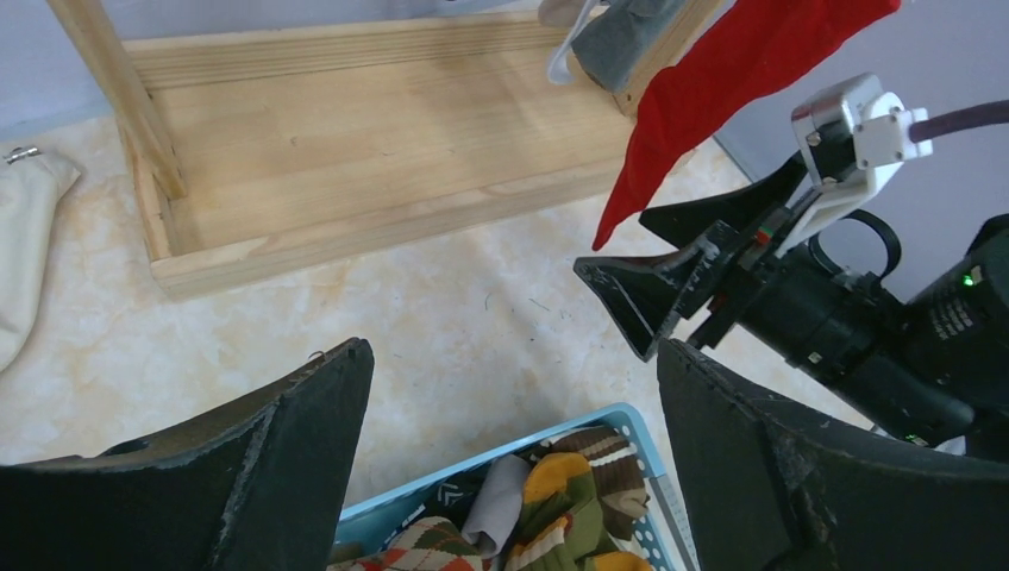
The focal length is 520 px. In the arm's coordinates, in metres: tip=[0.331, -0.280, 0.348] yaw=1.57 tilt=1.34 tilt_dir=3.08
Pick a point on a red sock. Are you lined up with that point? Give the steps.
Red sock: at (772, 36)
Going straight down, the gripper lands at: (416, 475)
Offset right in the picture ≈ 0.102 m
Offset up in the picture ≈ 0.135 m
Picture right, in the arm's axes = (cos(yaw), sin(yaw)) = (cos(1.57), sin(1.57)) = (0.001, 1.000)
Picture up, in the arm's axes = (-sin(yaw), cos(yaw)) = (-1.000, 0.001)
Move = offset right × picture right + offset up × picture up = 0.102 × (0.001, 1.000) + 0.135 × (-1.000, 0.001) = (-0.135, 0.102) m
New position = tip + move = (0.331, -0.280) + (-0.135, 0.102) = (0.196, -0.178) m
Length of the move = √((-0.135)² + 0.102²) = 0.169 m
Lined up (within 0.02 m)? 0.169 ≥ 0.02, so no
